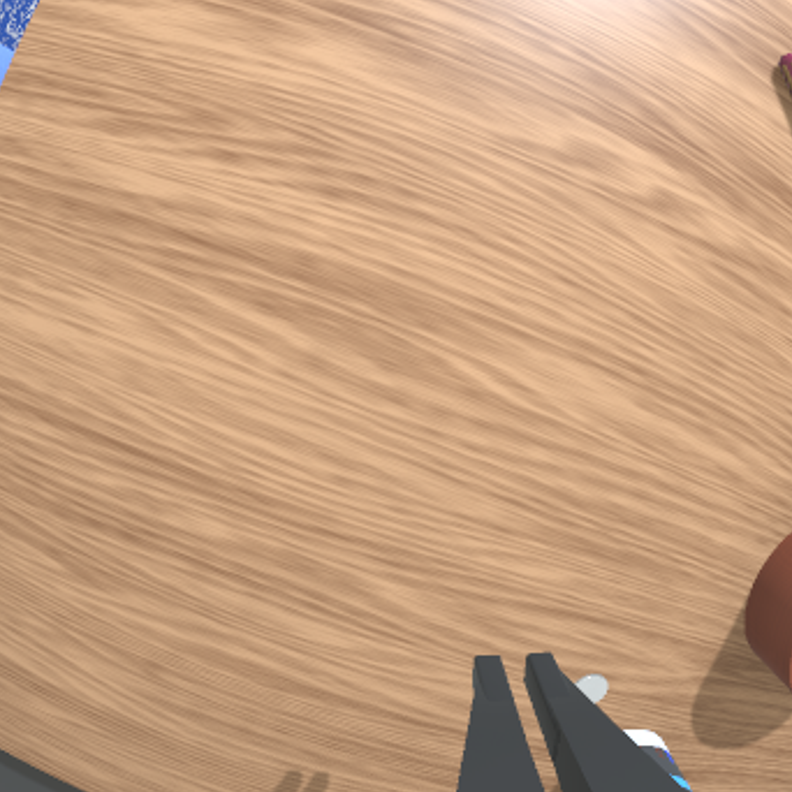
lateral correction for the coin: right
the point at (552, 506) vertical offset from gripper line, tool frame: up 1 cm
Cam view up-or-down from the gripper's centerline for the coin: down
